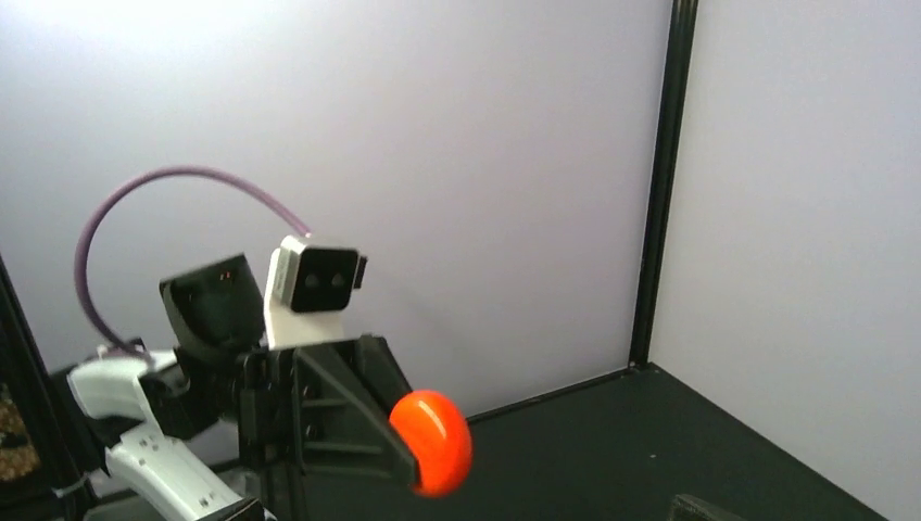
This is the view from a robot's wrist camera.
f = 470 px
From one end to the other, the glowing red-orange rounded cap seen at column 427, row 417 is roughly five centimetres.
